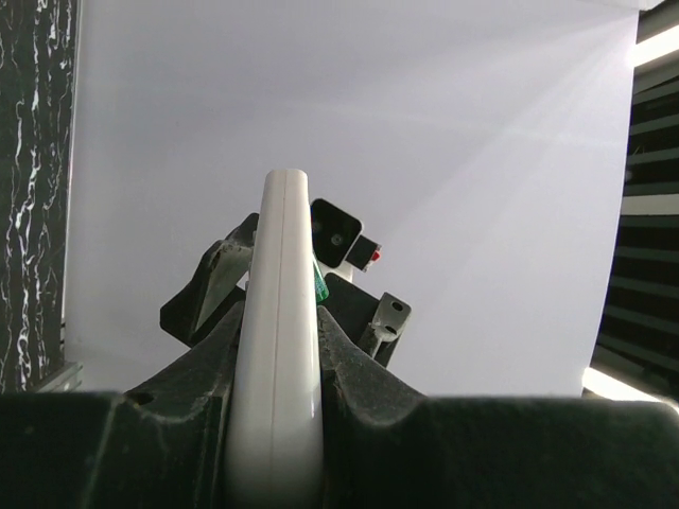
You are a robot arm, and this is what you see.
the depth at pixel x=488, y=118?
~32.7 in
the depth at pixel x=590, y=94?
~33.5 in
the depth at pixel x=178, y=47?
~30.2 in
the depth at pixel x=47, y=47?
~23.0 in
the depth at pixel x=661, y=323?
~90.6 in
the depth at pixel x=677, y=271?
~87.6 in
